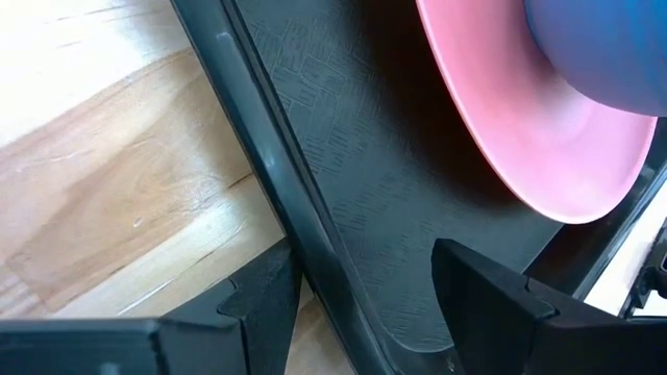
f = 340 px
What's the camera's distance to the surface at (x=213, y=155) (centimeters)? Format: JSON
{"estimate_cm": 9.9}
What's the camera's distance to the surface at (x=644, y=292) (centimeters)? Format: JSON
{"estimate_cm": 26.4}
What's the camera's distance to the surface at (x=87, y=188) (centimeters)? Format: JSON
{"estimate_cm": 8.4}
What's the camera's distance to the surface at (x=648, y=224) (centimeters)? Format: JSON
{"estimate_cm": 27.3}
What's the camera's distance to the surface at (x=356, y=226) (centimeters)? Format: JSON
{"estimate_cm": 12.1}
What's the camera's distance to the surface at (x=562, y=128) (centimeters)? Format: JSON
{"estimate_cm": 17.4}
